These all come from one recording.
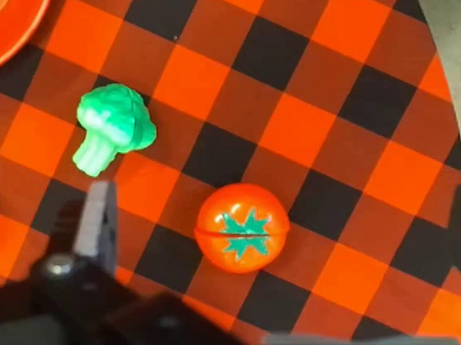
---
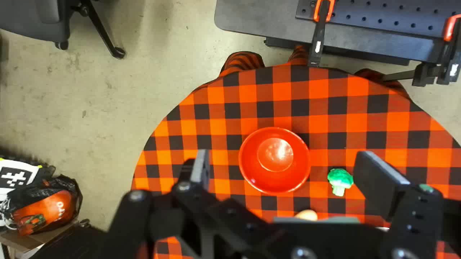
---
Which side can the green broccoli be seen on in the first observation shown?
left
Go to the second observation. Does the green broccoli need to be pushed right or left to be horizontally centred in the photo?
left
